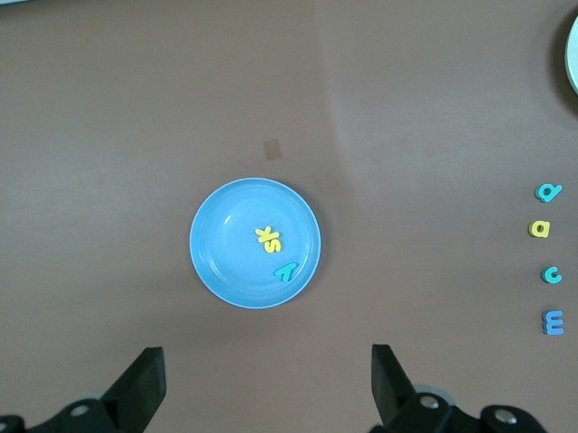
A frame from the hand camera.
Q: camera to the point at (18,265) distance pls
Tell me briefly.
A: Somewhere near 0.580 metres.
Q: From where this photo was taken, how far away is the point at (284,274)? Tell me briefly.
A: Close to 0.539 metres.
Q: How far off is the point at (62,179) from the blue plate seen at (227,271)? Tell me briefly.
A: About 0.310 metres.
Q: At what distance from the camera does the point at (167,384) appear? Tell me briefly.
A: Roughly 0.573 metres from the viewpoint.
